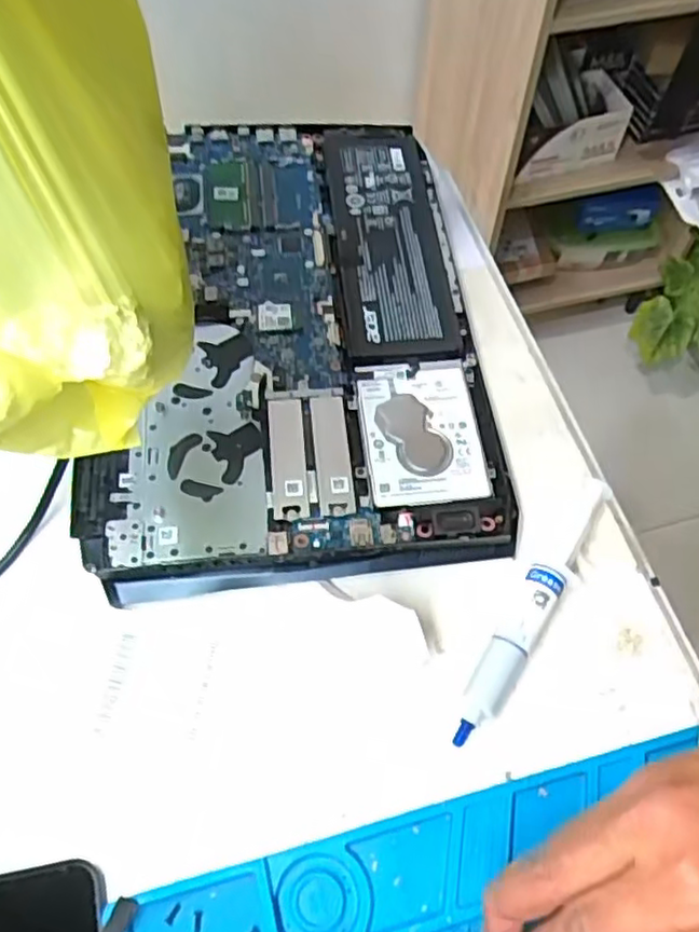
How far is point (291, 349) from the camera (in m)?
0.48
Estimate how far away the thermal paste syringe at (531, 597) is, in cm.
40.0
